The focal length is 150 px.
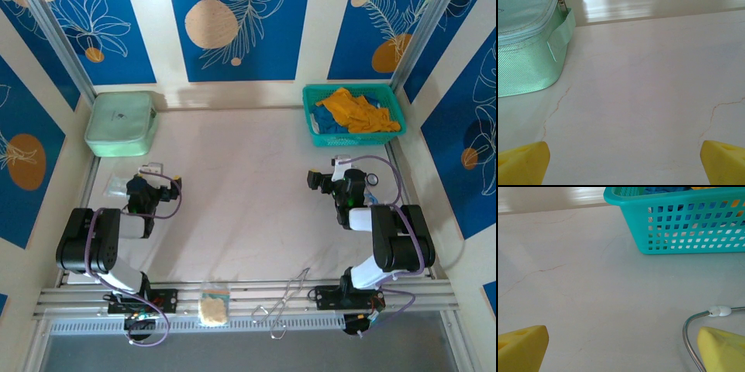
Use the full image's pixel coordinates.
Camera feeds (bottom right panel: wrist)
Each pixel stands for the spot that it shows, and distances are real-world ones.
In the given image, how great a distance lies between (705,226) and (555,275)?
0.746 ft

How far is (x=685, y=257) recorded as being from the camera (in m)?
0.232

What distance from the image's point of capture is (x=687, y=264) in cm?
22.3

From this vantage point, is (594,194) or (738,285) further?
(594,194)

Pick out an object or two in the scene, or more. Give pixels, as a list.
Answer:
- grey cable (685, 335)

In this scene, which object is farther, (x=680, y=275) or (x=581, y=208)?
(x=581, y=208)

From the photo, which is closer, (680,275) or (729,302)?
(729,302)

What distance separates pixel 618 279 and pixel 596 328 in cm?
7.6

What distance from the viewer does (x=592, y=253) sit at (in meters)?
0.272

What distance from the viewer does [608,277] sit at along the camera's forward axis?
229mm

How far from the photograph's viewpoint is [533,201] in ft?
1.428

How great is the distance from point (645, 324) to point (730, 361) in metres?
0.109

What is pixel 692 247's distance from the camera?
217mm

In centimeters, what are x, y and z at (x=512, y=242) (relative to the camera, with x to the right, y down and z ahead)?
(-24.5, -8.3, 33.9)

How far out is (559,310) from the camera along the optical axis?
8.00 inches

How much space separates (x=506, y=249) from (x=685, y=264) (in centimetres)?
35.8

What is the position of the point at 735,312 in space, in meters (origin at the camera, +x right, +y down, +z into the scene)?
(0.128, 0.037, 0.167)

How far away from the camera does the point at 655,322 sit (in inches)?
6.83
